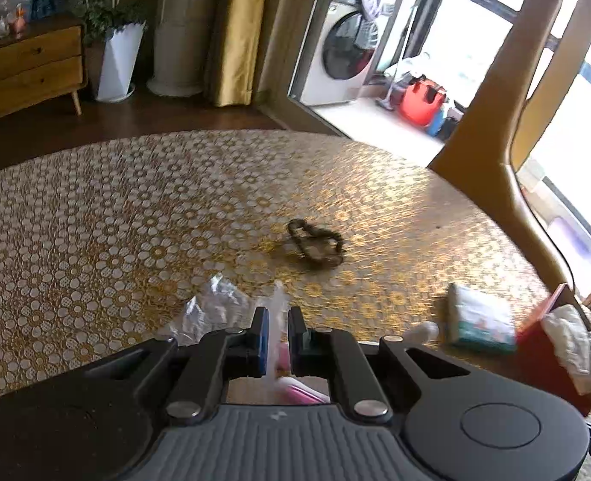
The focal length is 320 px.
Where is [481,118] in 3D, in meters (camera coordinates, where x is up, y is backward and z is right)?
(0.321, -0.703, 0.499)

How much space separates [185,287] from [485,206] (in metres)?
0.79

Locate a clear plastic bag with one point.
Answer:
(212,302)

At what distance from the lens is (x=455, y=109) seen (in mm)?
2137

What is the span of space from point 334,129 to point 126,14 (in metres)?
1.11

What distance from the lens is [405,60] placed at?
7.077 feet

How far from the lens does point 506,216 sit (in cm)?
72.0

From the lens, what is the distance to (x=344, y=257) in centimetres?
37.4

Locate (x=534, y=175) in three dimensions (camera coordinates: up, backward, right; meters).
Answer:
(0.439, -1.733, 1.673)

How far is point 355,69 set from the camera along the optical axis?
178.3cm

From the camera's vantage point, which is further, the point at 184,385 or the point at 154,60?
the point at 154,60

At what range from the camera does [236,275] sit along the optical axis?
1.073 ft

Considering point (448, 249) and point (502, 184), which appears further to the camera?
point (502, 184)

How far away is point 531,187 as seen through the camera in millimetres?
1780

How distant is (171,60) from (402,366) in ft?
5.40

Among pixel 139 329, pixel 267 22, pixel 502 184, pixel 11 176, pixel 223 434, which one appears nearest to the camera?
pixel 223 434

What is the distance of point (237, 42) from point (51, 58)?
0.83 meters

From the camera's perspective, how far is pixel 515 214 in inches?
27.73
